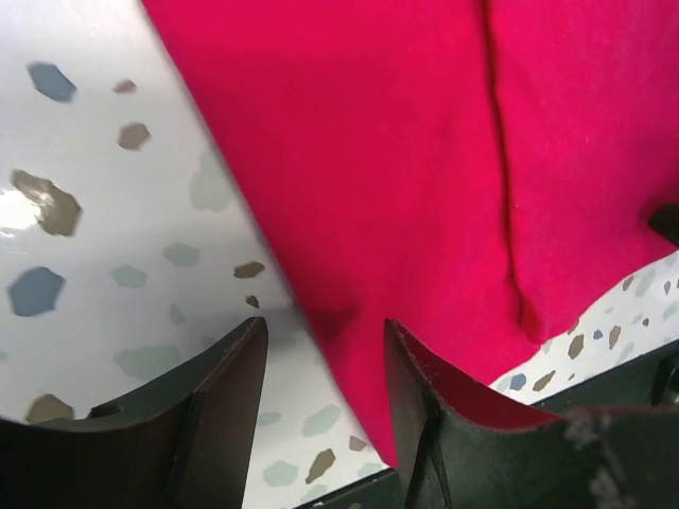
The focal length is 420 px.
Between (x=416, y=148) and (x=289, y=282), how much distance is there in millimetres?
67

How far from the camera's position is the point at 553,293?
21.4cm

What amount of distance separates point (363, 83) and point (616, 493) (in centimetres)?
12.7

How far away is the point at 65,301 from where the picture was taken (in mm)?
119

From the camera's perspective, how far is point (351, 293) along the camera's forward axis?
6.33 inches

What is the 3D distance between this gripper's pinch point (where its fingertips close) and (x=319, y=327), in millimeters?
13

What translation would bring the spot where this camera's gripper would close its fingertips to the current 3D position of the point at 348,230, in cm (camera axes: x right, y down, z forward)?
(0.9, -3.4, 0.2)

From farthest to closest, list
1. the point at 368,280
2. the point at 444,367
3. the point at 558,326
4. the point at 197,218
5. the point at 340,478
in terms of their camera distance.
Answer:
the point at 558,326
the point at 340,478
the point at 368,280
the point at 197,218
the point at 444,367

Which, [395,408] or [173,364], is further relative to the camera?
[173,364]

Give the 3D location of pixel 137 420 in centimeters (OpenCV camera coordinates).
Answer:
(-3.2, 2.5, 6.2)

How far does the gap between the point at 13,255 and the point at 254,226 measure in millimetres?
65

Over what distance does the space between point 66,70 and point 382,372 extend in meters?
0.15

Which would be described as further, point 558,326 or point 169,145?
point 558,326

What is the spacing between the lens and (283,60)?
4.71 inches

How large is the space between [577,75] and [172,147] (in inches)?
6.31

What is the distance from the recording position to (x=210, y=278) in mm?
136

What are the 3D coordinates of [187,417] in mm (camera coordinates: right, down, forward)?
(-28, 28, 72)

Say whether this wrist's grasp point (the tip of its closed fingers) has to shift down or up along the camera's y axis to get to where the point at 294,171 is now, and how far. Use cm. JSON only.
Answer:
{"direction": "up", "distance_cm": 5.2}

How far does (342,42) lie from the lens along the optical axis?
4.92 inches

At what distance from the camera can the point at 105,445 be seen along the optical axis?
0.154ft

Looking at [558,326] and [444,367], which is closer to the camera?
[444,367]

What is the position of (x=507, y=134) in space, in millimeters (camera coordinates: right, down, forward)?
(64, -49, 163)

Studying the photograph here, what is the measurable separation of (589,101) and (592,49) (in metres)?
0.02

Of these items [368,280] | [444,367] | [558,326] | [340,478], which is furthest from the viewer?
[558,326]

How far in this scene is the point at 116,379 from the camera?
13.4 cm

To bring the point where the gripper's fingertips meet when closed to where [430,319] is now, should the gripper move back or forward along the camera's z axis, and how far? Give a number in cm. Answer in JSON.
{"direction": "forward", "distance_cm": 3.6}

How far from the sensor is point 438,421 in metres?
0.07
